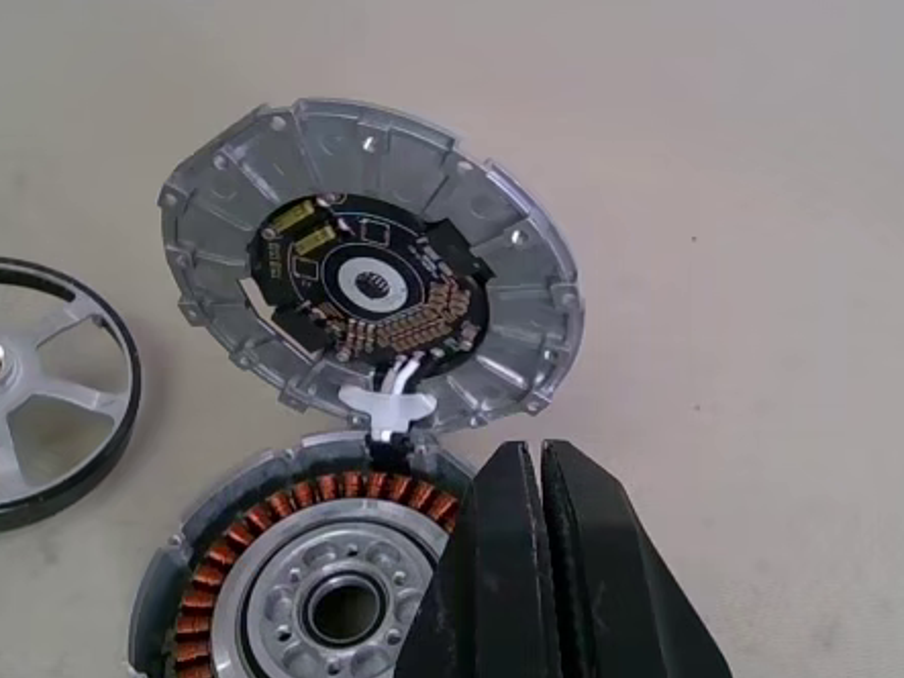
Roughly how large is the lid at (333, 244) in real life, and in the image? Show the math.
Actual span ≈ 9.0 cm
Edge pixels: (198, 151), (552, 396)
Span in pixels = sqrt((552 - 198)^2 + (396 - 151)^2) = 431 px
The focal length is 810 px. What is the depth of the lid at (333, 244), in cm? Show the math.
Depth = focal length * actual span / span in pixels = 810 * 9.0 / 431 = 16.9 cm
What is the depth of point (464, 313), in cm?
17.4
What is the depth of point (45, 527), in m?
0.224
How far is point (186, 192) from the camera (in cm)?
15.8
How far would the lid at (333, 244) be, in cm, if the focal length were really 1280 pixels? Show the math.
Depth = focal length * actual span / span in pixels = 1280 * 9.0 / 431 = 26.7 cm
